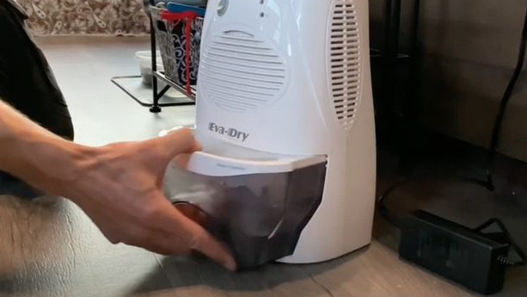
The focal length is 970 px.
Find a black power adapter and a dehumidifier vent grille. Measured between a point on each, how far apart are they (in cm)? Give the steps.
Black power adapter: pixel (455, 251), depth ≈ 91.0 cm
Dehumidifier vent grille: pixel (345, 59), depth ≈ 92.3 cm
Difference in the image plane ≈ 20.6 cm
Depth difference = 92.3 − 91.0 = 1.3 cm
Straight-line distance = √(difference in the image plane² + depth difference²) = √(20.6² + 1.3²) = 20.6 cm
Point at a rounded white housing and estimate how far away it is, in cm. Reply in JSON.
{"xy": [295, 81], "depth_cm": 90.9}
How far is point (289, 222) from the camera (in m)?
0.927
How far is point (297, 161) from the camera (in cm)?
91.0
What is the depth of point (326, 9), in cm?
90.6
